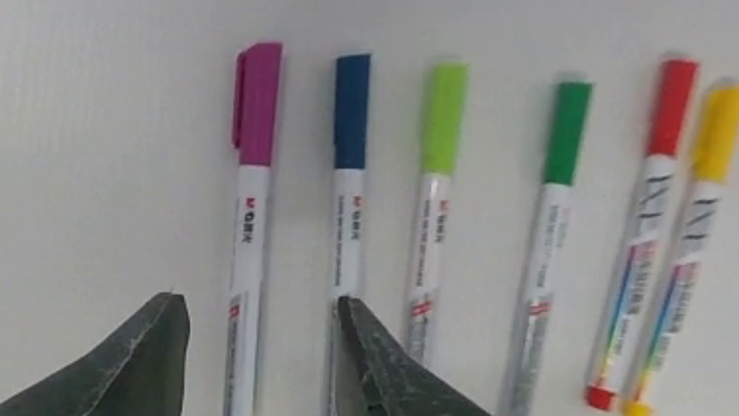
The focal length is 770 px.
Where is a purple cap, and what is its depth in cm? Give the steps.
Position in the image: (257, 79)
Edge pixels: (250, 163), (260, 43)
Apparent span = sqrt((260 - 250)**2 + (163 - 43)**2) = 120 px
True span ~ 4.1 cm
Distance from the camera = focal length * true span / apparent span = 770 * 4.1 / 120 = 26.3 cm
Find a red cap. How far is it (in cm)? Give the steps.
Position in the image: (679, 73)
Edge pixels: (662, 154), (681, 58)
Apparent span = sqrt((681 - 662)**2 + (154 - 58)**2) = 98 px
True span ~ 3.9 cm
Distance from the camera = focal length * true span / apparent span = 770 * 3.9 / 98 = 30.6 cm
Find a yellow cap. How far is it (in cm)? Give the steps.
Position in the image: (728, 99)
Edge pixels: (706, 179), (730, 86)
Apparent span = sqrt((730 - 706)**2 + (179 - 86)**2) = 96 px
True span ~ 4.0 cm
Distance from the camera = focal length * true span / apparent span = 770 * 4.0 / 96 = 32.1 cm
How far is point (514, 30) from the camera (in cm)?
29.0
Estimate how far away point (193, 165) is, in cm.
25.8
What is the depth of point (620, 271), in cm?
29.6
